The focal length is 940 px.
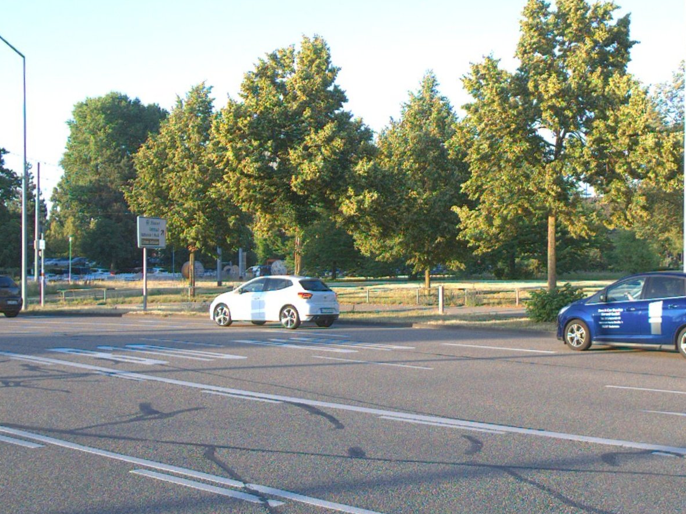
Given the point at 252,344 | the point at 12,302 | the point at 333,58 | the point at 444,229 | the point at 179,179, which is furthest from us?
the point at 179,179

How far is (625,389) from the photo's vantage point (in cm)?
1250

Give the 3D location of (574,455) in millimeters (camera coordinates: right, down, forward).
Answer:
(1990, 1627, 8021)

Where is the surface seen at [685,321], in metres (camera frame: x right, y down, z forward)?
(6.43, 1.16, 17.50)

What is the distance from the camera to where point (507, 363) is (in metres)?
16.3

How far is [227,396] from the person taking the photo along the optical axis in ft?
37.9

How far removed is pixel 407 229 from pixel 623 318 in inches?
803

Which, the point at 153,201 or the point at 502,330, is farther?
the point at 153,201

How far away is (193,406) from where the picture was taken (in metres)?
10.8

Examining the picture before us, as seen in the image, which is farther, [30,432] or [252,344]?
[252,344]

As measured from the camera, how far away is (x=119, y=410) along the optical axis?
34.0 feet

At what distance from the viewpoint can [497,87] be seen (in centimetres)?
2419

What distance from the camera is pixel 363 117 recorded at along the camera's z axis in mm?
33493

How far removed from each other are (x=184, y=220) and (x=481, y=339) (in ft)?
81.9

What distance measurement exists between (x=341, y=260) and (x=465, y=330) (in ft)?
177

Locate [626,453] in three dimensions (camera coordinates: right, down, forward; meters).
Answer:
(2.47, 1.63, 8.11)

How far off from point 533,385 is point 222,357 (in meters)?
6.30

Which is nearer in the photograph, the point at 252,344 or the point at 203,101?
the point at 252,344

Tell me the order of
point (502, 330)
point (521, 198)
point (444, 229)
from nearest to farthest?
1. point (502, 330)
2. point (521, 198)
3. point (444, 229)

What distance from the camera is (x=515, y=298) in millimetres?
38656

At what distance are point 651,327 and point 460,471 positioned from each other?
39.1 feet

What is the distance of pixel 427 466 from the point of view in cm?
744

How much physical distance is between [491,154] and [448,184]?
14.6 m
